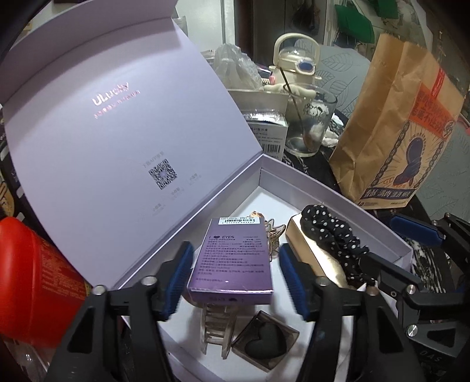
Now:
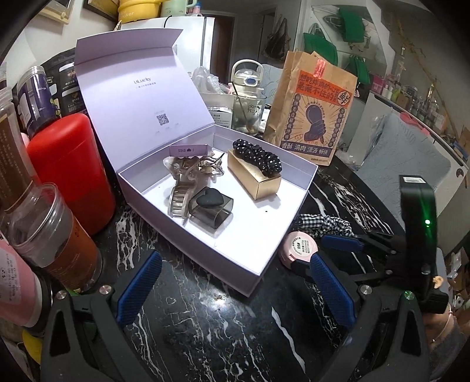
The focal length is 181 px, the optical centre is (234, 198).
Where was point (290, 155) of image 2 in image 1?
[383, 230]
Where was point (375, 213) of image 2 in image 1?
[439, 278]
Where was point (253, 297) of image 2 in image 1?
out of view
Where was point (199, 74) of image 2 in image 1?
[225, 56]
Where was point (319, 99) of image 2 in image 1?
[426, 130]
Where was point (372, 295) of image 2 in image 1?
on the gripper
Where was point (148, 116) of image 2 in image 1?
[132, 176]
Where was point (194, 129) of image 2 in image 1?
[228, 176]
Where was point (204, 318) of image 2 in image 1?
out of view
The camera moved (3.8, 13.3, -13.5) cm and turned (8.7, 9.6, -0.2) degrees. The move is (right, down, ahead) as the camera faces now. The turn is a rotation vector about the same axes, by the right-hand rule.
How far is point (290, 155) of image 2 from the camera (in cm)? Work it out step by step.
Same point in image 1: (383, 230)
Lens distortion: too large to triangulate
Estimated depth ≈ 29.8 cm
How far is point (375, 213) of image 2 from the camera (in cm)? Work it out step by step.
Same point in image 1: (439, 278)
Lens distortion: too large to triangulate
Estimated depth ≈ 29.9 cm
